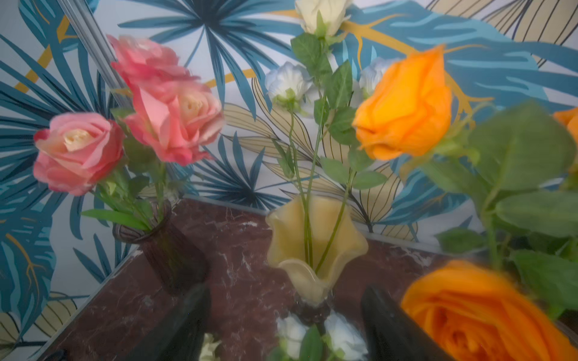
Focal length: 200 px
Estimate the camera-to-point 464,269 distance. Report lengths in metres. 0.103
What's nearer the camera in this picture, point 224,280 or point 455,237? point 455,237
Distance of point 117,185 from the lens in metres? 0.234
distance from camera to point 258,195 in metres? 0.634
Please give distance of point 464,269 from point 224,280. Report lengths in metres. 0.493
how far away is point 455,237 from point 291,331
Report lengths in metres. 0.302
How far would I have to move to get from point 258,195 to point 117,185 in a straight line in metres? 0.419
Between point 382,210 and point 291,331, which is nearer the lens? point 291,331
